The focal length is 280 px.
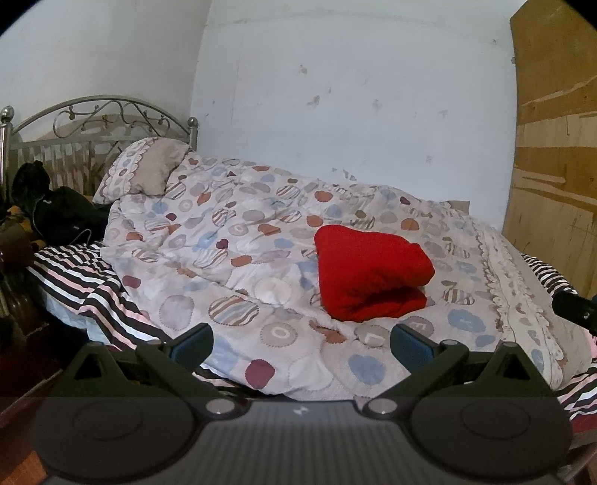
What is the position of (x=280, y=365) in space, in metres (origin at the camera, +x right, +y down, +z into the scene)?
(-0.026, 0.131, 0.320)

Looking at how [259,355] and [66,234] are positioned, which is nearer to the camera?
[259,355]

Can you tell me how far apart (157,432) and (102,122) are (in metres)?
1.664

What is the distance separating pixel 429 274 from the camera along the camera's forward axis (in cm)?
40.6

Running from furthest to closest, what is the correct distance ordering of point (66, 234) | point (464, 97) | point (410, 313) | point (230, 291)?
point (464, 97) > point (66, 234) > point (230, 291) > point (410, 313)

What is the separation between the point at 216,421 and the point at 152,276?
53.6 cm

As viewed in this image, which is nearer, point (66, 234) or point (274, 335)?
point (274, 335)

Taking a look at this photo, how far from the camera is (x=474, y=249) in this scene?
29.06 inches

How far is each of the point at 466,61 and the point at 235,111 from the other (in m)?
1.692

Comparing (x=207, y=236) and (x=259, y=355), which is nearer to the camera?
(x=259, y=355)

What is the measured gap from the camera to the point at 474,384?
6.0 cm

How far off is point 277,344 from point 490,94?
1990mm

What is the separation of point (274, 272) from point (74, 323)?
51.9 cm

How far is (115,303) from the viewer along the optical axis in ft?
1.461

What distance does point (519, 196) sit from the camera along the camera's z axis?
1291 mm

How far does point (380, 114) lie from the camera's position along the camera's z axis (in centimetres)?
154.8

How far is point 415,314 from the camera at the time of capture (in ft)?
1.401

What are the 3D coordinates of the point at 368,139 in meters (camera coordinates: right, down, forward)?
(0.430, -0.763, 1.620)

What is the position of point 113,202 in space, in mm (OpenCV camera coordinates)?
(-680, -204, 823)

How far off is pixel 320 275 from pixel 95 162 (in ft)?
4.675

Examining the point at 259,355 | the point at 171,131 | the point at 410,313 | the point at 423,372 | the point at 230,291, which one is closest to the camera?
the point at 423,372

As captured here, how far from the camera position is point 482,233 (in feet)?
2.689

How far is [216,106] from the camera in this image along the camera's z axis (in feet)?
5.887
